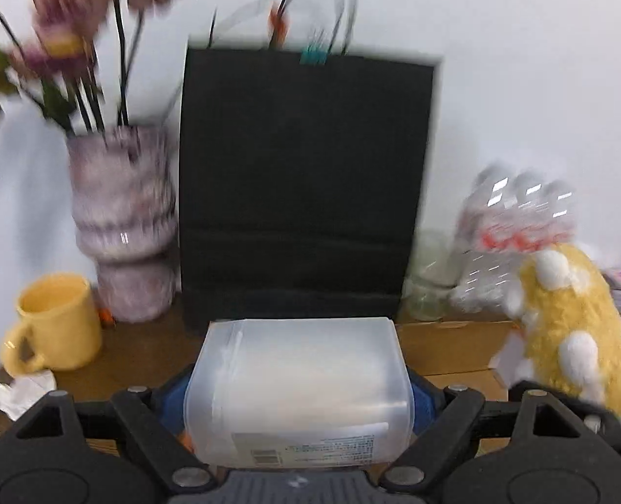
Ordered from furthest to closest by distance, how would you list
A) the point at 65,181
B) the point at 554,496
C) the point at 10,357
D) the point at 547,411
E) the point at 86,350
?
the point at 65,181
the point at 86,350
the point at 10,357
the point at 547,411
the point at 554,496

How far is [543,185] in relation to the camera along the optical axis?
48.8cm

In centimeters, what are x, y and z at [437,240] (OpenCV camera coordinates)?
(18.6, -1.9, 51.5)

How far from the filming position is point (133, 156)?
0.35m

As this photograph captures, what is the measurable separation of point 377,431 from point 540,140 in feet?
1.77

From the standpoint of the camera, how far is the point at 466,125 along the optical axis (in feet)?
1.50

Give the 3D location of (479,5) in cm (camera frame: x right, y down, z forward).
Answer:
(23.5, -34.7, 38.2)

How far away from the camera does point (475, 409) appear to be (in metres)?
0.08

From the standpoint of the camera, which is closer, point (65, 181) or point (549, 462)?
point (549, 462)

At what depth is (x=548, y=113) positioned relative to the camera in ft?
1.46

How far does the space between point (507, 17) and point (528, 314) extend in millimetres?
471

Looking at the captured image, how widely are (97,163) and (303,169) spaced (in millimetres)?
218

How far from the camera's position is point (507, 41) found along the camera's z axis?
40.3 cm

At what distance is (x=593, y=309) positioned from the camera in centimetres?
12.8

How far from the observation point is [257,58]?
0.32 metres

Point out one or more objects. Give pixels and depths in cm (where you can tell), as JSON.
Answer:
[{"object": "yellow mug", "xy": [57, 325], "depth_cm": 30.9}, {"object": "pink vase", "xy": [123, 227], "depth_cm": 36.7}, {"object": "glass jar", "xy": [431, 281]}, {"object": "tall black paper bag", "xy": [301, 188], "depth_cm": 37.1}, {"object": "plush toy", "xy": [580, 330], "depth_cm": 12.3}, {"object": "translucent white plastic box", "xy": [301, 374], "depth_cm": 12.0}]

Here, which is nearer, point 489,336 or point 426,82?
point 426,82

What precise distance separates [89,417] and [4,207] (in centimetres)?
61.8
